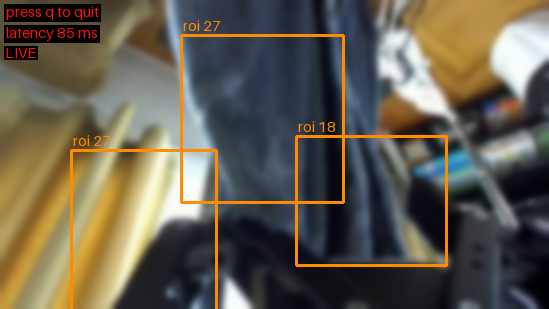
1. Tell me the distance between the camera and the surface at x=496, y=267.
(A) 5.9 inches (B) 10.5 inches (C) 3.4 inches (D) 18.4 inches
(C)
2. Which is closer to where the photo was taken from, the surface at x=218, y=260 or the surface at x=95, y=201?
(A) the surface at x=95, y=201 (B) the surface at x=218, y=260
(B)
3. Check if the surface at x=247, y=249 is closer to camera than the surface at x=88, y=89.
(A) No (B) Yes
(B)
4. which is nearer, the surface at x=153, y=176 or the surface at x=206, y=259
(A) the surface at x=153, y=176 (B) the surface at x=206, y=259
(B)
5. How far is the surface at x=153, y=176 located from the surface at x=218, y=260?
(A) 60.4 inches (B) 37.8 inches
(B)
